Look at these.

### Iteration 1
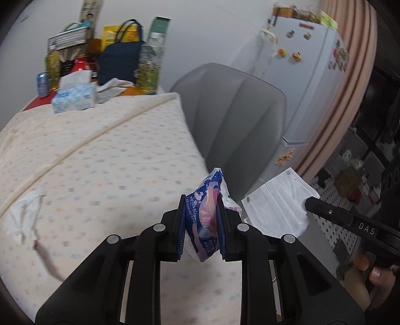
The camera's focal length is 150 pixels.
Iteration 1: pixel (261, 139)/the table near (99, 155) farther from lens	Pixel (261, 139).
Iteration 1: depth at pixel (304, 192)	17.2 centimetres.

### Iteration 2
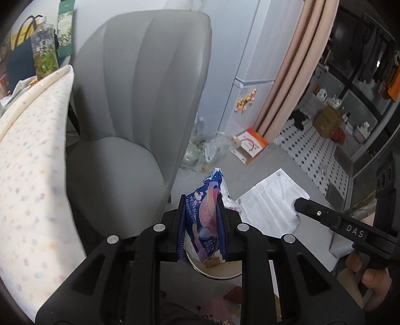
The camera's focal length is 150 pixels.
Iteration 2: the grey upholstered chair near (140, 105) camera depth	42.4 centimetres.
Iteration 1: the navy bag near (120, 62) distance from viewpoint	44.5 centimetres.

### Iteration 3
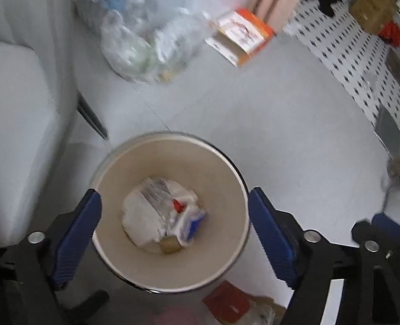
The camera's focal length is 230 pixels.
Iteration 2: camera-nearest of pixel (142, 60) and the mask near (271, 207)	The mask near (271, 207).
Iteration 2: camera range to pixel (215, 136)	90.7 centimetres.
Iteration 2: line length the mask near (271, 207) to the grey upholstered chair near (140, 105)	43.4 centimetres.
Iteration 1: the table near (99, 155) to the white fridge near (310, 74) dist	103.8 centimetres.
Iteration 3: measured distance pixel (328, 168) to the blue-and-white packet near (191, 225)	71.7 centimetres.
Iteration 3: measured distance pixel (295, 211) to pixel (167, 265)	59.5 centimetres.
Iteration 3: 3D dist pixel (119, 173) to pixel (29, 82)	23.1 centimetres.
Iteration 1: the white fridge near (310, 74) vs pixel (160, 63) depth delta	15.7 centimetres.
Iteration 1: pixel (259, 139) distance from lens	48.9 centimetres.
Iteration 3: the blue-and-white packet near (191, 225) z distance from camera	52.5 centimetres.
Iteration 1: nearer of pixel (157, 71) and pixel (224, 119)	Pixel (157, 71).
